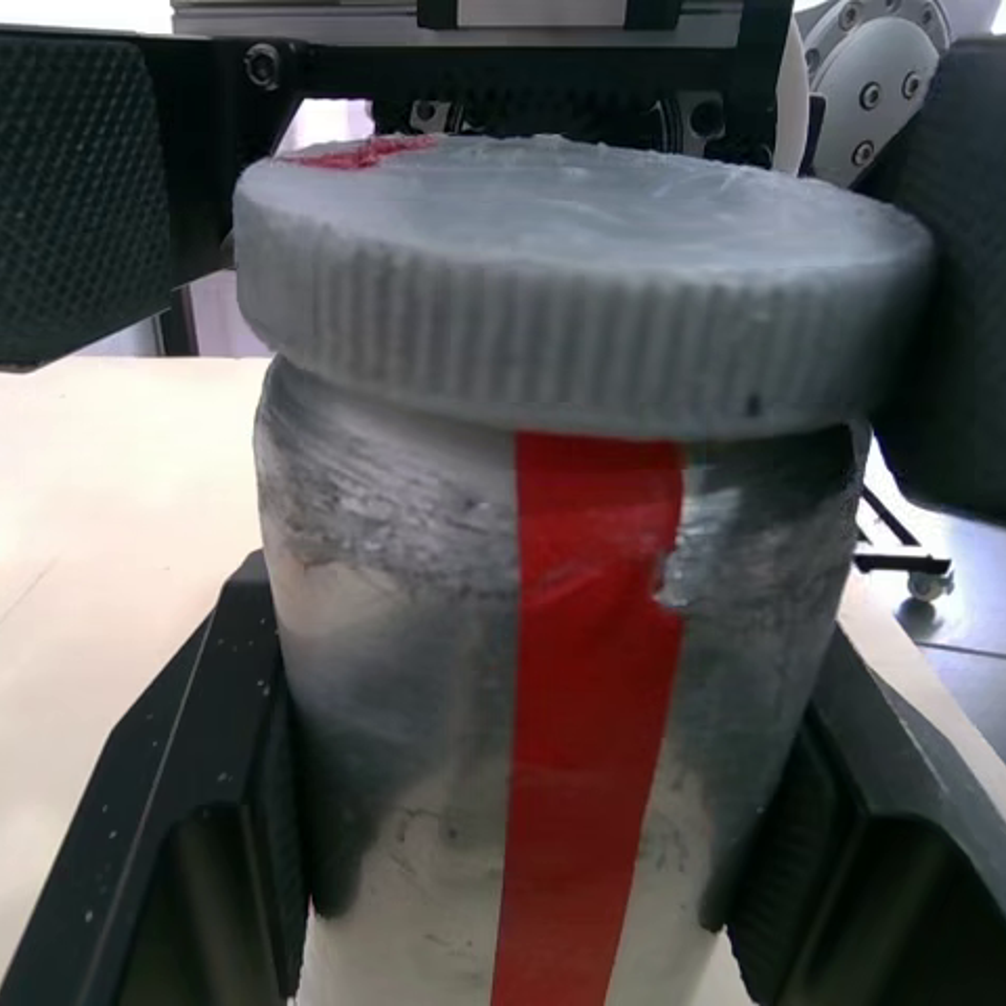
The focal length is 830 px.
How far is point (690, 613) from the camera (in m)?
0.054
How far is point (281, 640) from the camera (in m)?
0.065
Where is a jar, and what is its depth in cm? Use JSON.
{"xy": [564, 692], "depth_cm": 5.5}
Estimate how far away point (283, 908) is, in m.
0.067
